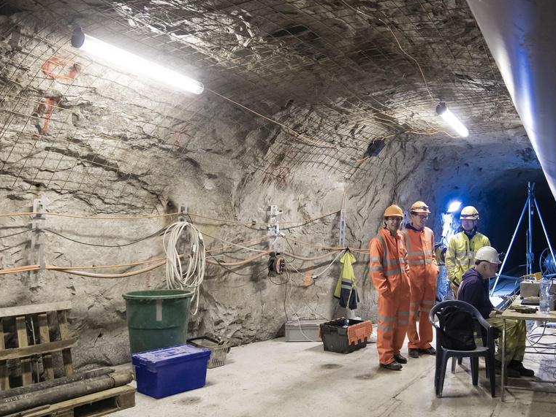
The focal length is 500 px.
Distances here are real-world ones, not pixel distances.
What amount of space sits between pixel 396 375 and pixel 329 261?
3552mm

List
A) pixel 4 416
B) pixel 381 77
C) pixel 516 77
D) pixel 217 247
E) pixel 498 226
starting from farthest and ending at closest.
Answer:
pixel 498 226
pixel 217 247
pixel 381 77
pixel 4 416
pixel 516 77

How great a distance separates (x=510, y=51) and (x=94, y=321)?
5463 mm

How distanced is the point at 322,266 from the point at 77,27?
18.1 ft

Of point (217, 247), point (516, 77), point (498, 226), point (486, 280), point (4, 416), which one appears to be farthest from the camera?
point (498, 226)

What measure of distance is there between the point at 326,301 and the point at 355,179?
2278 mm

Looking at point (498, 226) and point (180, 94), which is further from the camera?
point (498, 226)

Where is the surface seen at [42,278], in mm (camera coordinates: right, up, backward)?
(-2362, -725, -5524)

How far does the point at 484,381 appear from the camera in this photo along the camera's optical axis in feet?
16.3

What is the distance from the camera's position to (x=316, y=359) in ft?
20.5

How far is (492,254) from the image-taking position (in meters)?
4.92

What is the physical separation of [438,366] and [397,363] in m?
1.08

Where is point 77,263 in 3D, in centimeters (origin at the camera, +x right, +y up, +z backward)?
(-213, -60, -580)

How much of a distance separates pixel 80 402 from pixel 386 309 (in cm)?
311

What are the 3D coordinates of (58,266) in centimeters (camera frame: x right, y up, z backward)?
(-226, -61, -564)

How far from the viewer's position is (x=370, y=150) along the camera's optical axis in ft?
28.8

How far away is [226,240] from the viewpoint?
7192 millimetres

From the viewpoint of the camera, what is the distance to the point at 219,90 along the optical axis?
5.84 m

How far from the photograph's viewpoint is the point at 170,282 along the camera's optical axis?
6.33 metres

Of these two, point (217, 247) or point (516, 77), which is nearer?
point (516, 77)

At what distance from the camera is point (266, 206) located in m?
7.73

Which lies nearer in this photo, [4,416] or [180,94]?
[4,416]

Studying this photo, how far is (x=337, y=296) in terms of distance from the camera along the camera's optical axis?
8.57 metres
